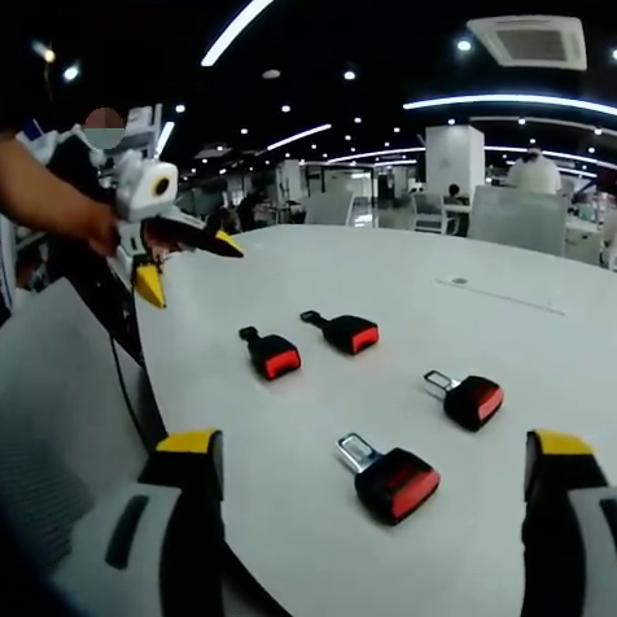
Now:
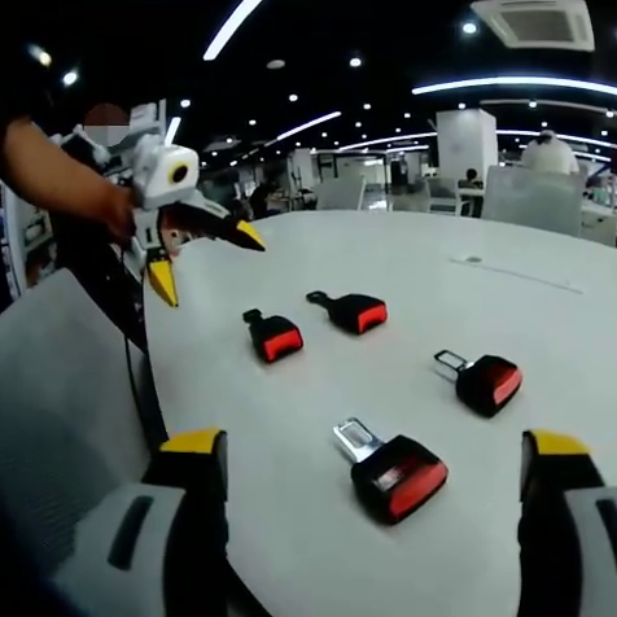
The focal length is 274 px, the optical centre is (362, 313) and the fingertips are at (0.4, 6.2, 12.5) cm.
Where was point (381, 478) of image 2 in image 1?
[382, 485]
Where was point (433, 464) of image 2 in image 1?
[427, 472]
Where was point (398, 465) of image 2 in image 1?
[396, 474]
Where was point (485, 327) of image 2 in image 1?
[471, 348]
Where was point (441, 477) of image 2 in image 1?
[434, 483]
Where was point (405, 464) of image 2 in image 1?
[402, 473]
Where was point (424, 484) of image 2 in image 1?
[420, 489]
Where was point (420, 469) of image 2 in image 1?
[416, 477]
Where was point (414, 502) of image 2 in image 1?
[411, 505]
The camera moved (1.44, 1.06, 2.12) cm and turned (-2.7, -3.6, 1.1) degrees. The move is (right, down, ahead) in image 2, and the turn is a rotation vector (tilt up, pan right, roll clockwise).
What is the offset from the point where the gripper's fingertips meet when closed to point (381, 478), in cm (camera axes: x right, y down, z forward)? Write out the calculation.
Match in image 1: (382, 485)
Lens distortion: significant, but it mostly cancels in the depth
With the camera's turn undone = (382, 485) rotated by (2.7, 3.6, -1.1) degrees = (402, 468)
Parallax in x = 402 - 381 = 21 px
Pixels from centre = 402 - 362 = 40 px
Depth = (focal length · move right - pixels from centre · move ahead) / parallax = (274 · 1.44 - 40 · 2.12) / 21 = (394.56 - 84.8) / 21 = 309.76 / 21 = 14.8 cm
Right of the camera ≈ 1.2 cm
Down from the camera ≈ 10.3 cm
From the fingertips = (right, down, depth) - fingertips = (1.2, 10.3, 14.8) - (0.4, 6.2, 12.5) = (0.8, 4.1, 2.3) cm
Between the fingers? no
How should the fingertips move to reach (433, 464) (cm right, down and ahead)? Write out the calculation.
Match in image 1: (427, 472)
Lens distortion: too large to triangulate
Depth ≈ 14.7 cm
Right of the camera ≈ 4.4 cm
Down from the camera ≈ 9.4 cm
From the fingertips = (right, down, depth) - fingertips = (4.4, 9.4, 14.7) - (0.4, 6.2, 12.5) = (4.0, 3.2, 2.2) cm
Between the fingers? no
